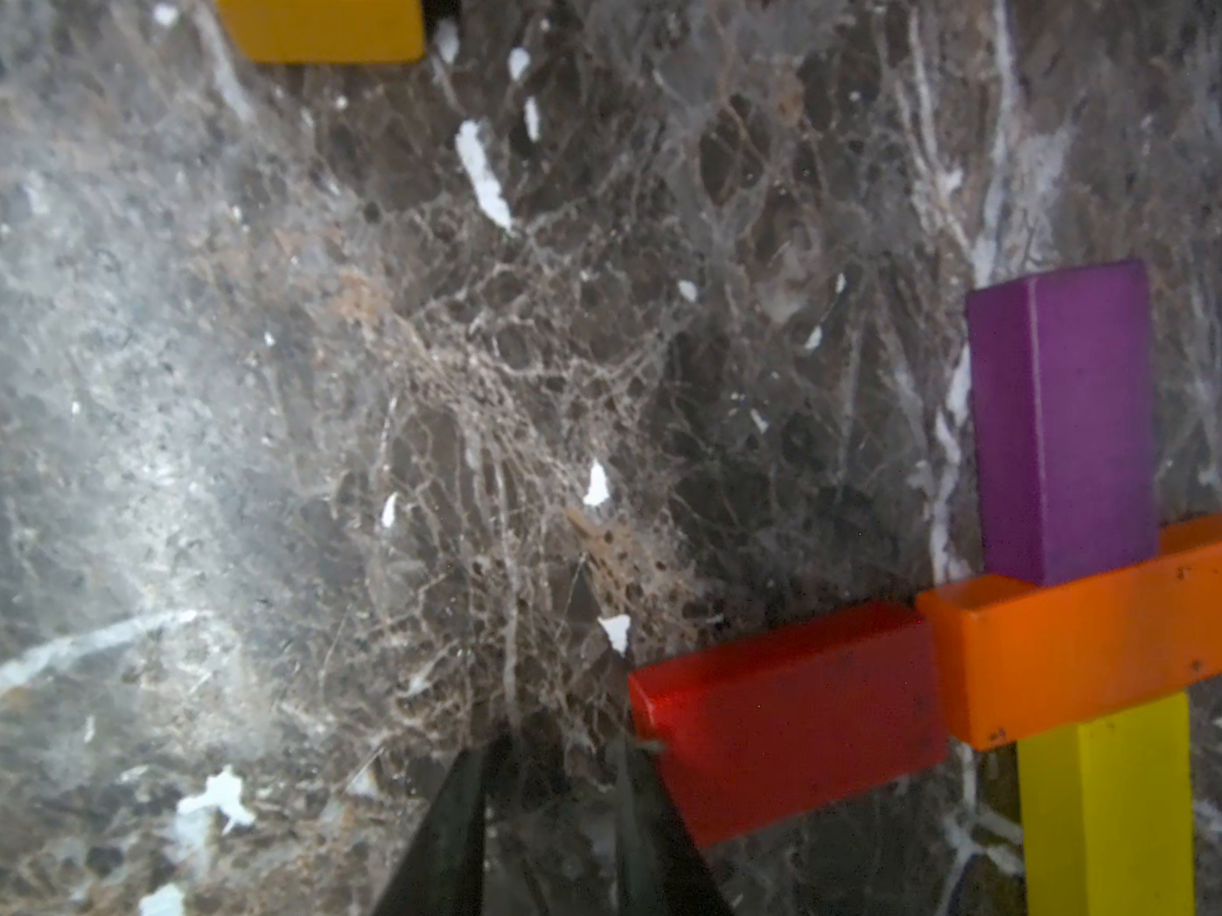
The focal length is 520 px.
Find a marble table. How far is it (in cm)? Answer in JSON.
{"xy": [208, 400], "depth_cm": 9.2}
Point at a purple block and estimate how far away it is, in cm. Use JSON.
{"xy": [1064, 424], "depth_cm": 10.6}
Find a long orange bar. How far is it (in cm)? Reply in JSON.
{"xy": [1111, 634], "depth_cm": 11.1}
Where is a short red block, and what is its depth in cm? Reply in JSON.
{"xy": [784, 723], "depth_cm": 9.9}
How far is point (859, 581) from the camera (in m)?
0.12
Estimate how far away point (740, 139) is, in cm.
10.4
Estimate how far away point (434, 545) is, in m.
0.10
